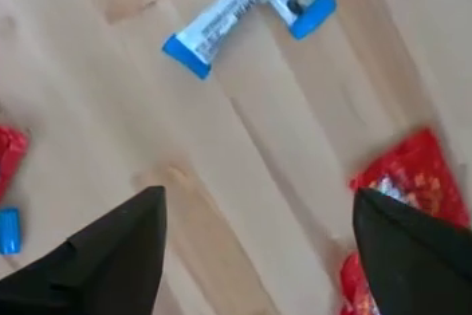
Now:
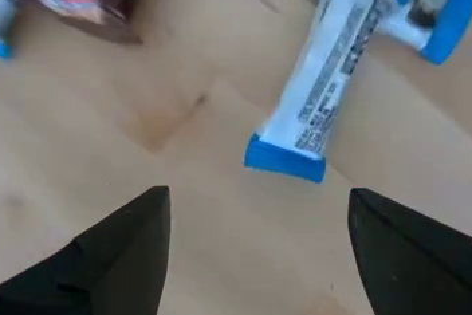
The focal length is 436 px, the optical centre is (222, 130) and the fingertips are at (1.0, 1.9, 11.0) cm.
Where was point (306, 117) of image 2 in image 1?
[206, 34]
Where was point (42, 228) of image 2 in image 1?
[22, 45]
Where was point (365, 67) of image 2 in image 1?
[255, 23]
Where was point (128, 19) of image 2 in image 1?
out of view
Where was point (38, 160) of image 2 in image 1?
[35, 0]
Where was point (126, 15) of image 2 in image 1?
out of view
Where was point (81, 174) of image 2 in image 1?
[58, 21]
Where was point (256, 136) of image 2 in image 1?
[174, 35]
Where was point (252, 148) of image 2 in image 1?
[170, 41]
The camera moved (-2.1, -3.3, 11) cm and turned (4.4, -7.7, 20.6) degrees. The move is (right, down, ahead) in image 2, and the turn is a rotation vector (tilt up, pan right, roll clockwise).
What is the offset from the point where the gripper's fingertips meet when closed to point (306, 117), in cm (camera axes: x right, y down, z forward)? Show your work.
Match in image 1: (206, 34)
Lens distortion: small
Corrected for the turn = (206, 34) rotated by (-4.4, 7.7, -20.6) degrees = (237, 69)
Shift in x = 237 - 306 = -69 px
Pixels from centre = 237 - 222 = 15 px
Depth = (focal length × move right - pixels from centre × move ahead) / shift = (436 × (-2.1) - 15 × 11) / (-69) = (-915.6 - 165) / (-69) = -1080.6 / (-69) = 15.7 cm
Right of the camera = (x - centre x) × depth / focal length = (306 - 222) × 15.7 / 436 = 3.0 cm
Down from the camera = (y - centre y) × depth / focal length = (117 - 130) × 15.7 / 436 = -0.5 cm
Offset = (right, down, depth) - fingertips = (3.0, -0.5, 15.7) - (1.0, 1.9, 11.0) = (2.0, -2.4, 4.7) cm
Would the fingertips close on that exact spot? no
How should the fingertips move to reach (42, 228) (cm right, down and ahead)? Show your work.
Match in image 1: (22, 45)
Lens distortion: small
Corrected for the turn = (22, 45) rotated by (-4.4, 7.7, -20.6) degrees = (79, 143)
Shift in y = 143 - 228 = -85 px
Pixels from centre = 143 - 130 = 13 px
Depth = (focal length × move down - pixels from centre × move ahead) / shift = (436 × (-3.3) - 13 × 11) / (-85) = (-1438.8 - 143) / (-85) = -1581.8 / (-85) = 18.6 cm
Right of the camera = (x - centre x) × depth / focal length = (42 - 222) × 18.6 / 436 = -7.7 cm
Down from the camera = (y - centre y) × depth / focal length = (228 - 130) × 18.6 / 436 = 4.2 cm
Offset = (right, down, depth) - fingertips = (-7.7, 4.2, 18.6) - (1.0, 1.9, 11.0) = (-8.7, 2.3, 7.6) cm
Would the fingertips close on that exact spot? no
